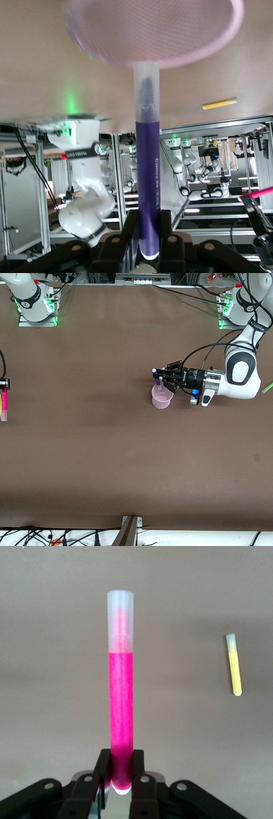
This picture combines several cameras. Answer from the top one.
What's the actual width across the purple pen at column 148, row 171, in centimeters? Close to 1.4 cm.
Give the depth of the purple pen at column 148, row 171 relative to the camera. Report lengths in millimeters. 139 mm or so.
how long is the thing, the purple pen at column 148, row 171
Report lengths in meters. About 0.129 m.
